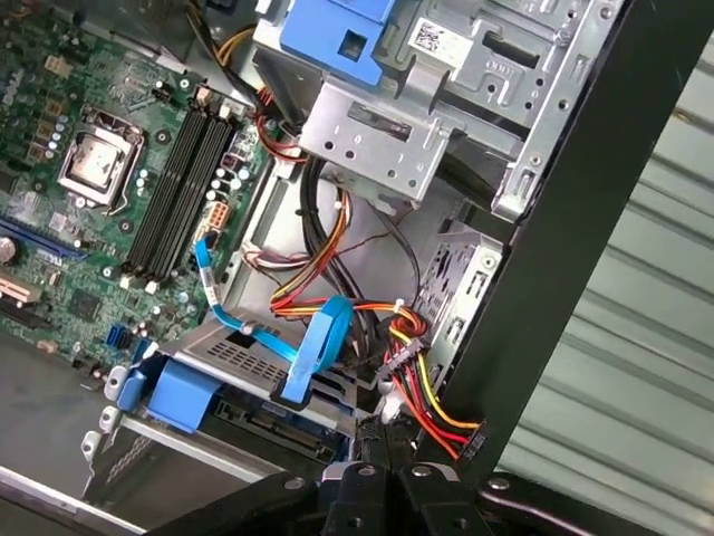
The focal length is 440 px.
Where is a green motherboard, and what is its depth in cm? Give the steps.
Position in the image: (129, 162)
Edge pixels: (134, 51), (134, 353)
Apparent size = 353 - 51 = 302 px
Actual size ~ 23.5 cm
Depth = focal length * actual size / apparent size = 440 * 23.5 / 302 = 34.2 cm
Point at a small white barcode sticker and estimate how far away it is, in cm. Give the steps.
Position in the image: (432, 39)
Edge pixels: (414, 30), (467, 56)
Apparent size = sqrt((467 - 414)**2 + (56 - 30)**2) = 59 px
Actual size ~ 2.6 cm
Depth = focal length * actual size / apparent size = 440 * 2.6 / 59 = 19.4 cm
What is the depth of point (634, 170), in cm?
18.3
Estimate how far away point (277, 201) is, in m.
0.354
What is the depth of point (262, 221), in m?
0.353
